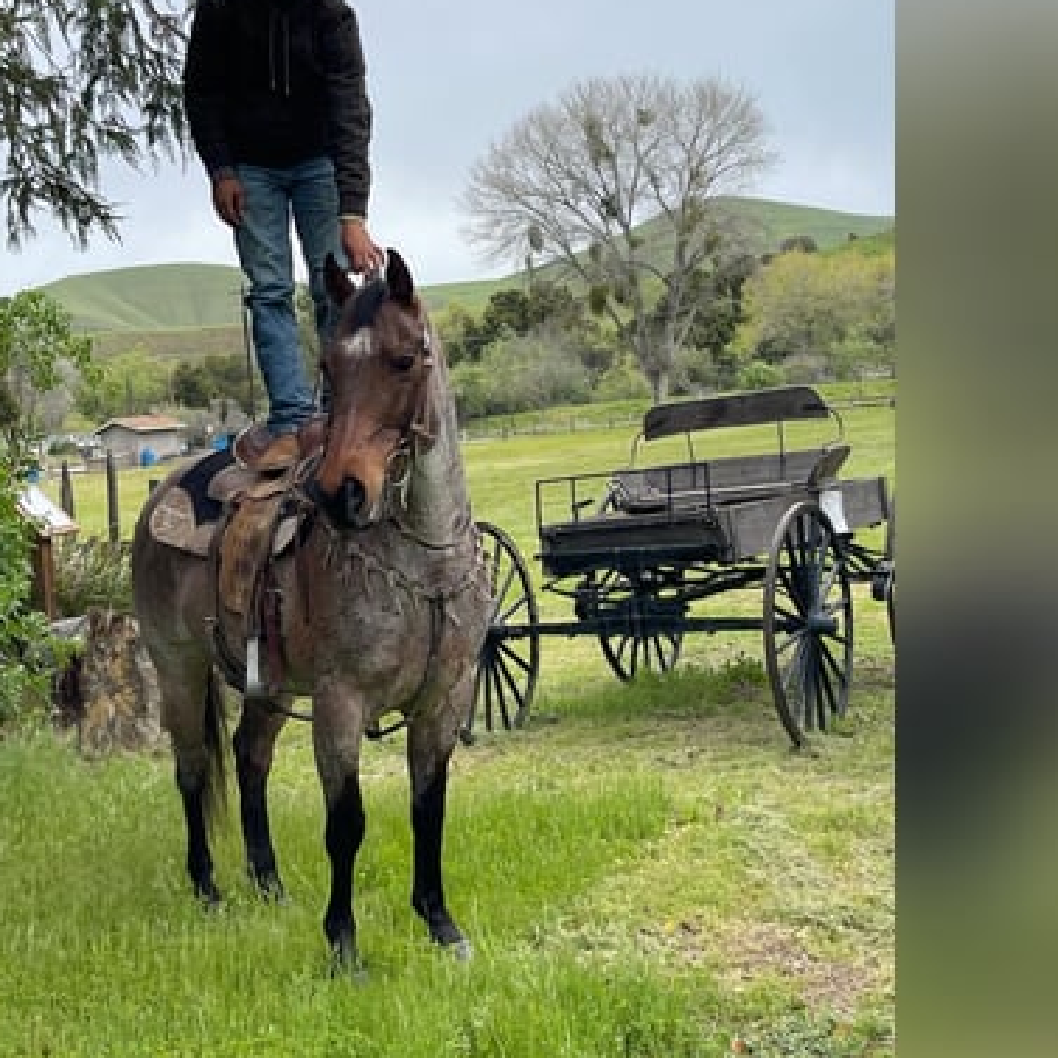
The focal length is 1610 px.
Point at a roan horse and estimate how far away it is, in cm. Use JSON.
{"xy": [335, 613], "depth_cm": 465.2}
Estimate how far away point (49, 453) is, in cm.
690.5
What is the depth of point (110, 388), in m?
6.519
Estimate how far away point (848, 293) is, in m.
6.014
